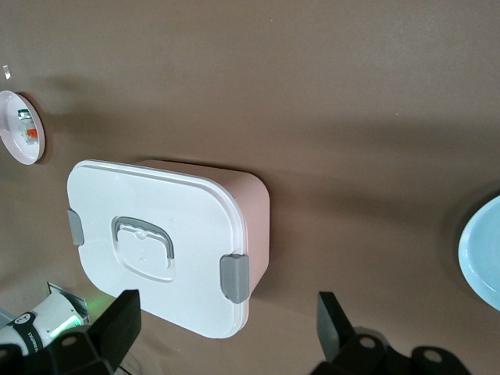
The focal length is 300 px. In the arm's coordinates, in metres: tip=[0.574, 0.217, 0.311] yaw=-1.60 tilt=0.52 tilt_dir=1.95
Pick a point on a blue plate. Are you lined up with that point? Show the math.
Blue plate: pixel (480, 240)
Where the gripper would land: (345, 168)
Gap right in the image: about 0.171 m
Gap up in the image: about -0.072 m
Image right, in the arm's axes = (cos(yaw), sin(yaw)) = (cos(-1.60), sin(-1.60)) = (-0.029, -1.000)
Image up, in the arm's axes = (-sin(yaw), cos(yaw)) = (1.000, -0.029)
Move = gap right * image right + gap up * image up = 0.171 * (-0.029, -1.000) + (-0.072) * (1.000, -0.029) = (-0.077, -0.169) m
New position = tip + move = (0.574, 0.217) + (-0.077, -0.169) = (0.497, 0.048) m
Distance to move = sqrt((-0.077)^2 + (-0.169)^2) = 0.186 m
Lined up (within 0.02 m)? 0.186 >= 0.02, so no
